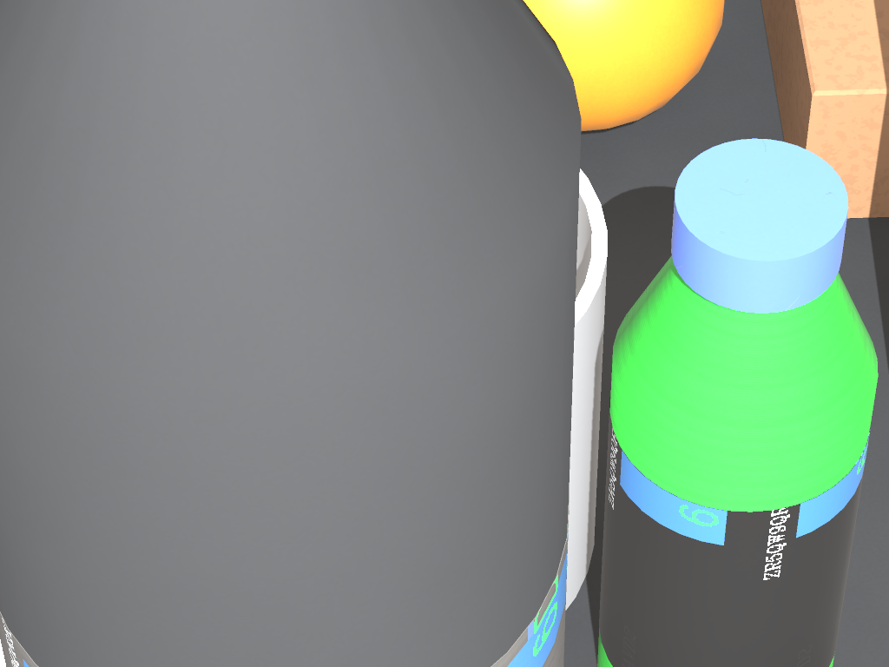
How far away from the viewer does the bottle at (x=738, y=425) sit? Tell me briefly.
49.3 centimetres or so.
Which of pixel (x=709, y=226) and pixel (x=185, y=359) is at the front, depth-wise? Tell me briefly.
Pixel (x=185, y=359) is the nearer one.
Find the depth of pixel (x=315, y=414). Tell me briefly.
That's 33.6 centimetres.
